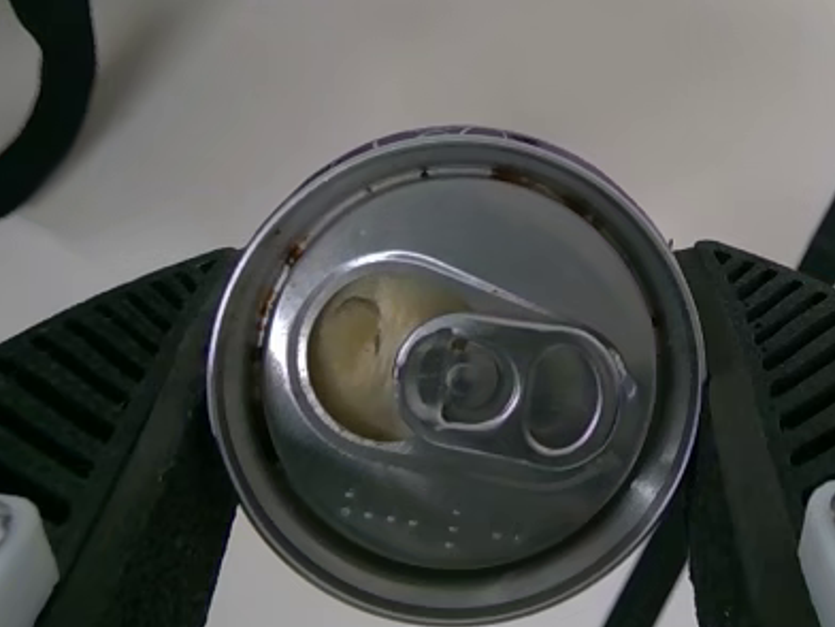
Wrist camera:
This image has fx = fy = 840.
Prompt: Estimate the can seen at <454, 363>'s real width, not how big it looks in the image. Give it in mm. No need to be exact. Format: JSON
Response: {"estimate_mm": 54}

